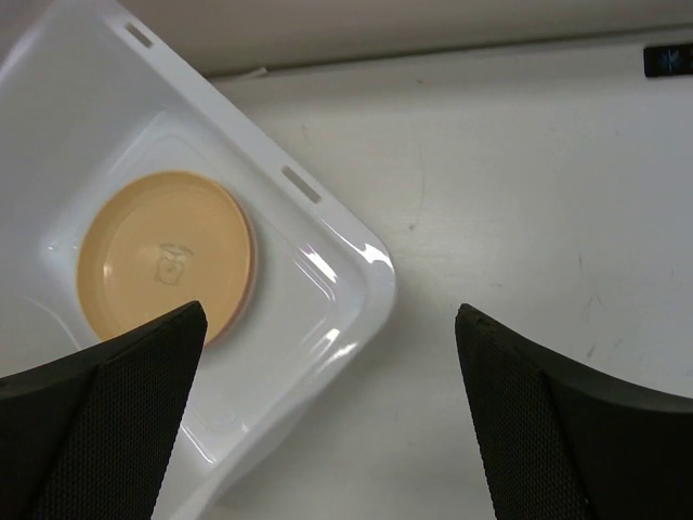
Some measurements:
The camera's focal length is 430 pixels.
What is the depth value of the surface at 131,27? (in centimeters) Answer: 35.7 cm
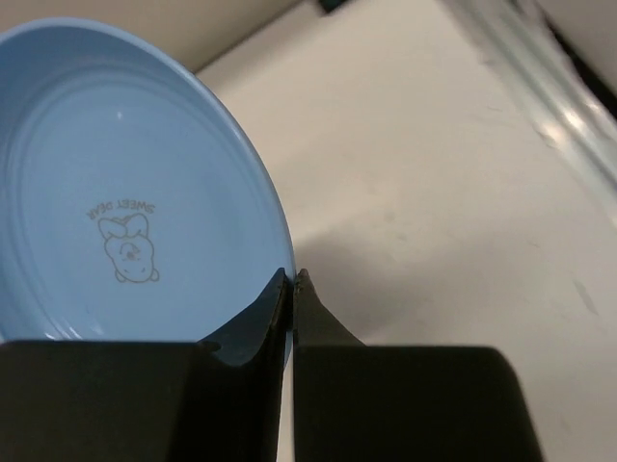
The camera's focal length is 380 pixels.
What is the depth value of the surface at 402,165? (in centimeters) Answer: 39.3 cm
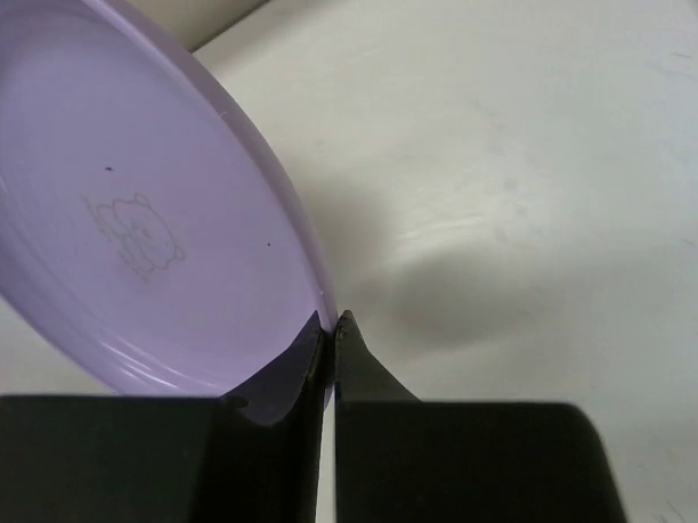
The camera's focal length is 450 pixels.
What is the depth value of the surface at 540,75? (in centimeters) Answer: 37.0 cm
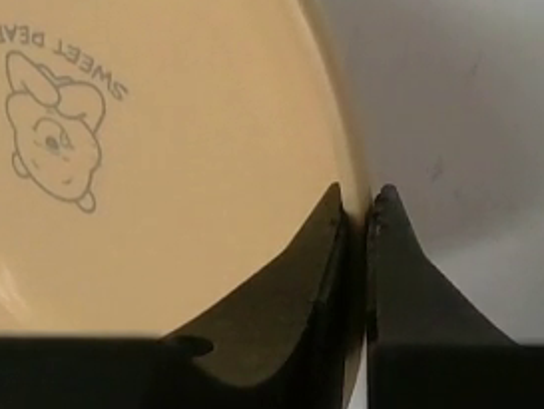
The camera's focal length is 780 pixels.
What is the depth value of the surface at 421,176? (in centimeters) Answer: 33.5 cm
